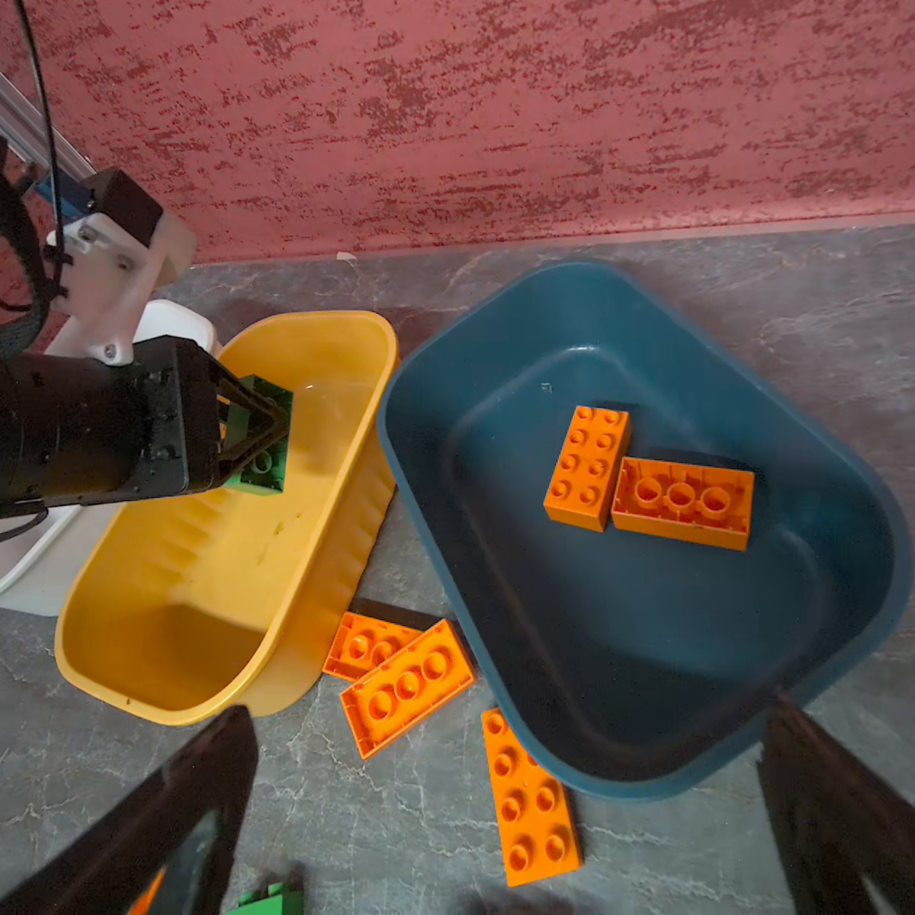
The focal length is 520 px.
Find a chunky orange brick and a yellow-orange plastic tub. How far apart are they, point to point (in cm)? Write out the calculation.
Chunky orange brick: pixel (582, 484), depth ≈ 27.9 cm
Yellow-orange plastic tub: pixel (216, 585), depth ≈ 35.3 cm
Gap across the image ≈ 24.9 cm
Depth gap = 35.3 − 27.9 = 7.4 cm
Total distance = √(gap across the image² + depth gap²) = √(24.9² + 7.4²) = 26.0 cm
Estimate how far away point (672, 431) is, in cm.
29.9
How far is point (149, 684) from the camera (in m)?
0.289
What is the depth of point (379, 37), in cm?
36.1
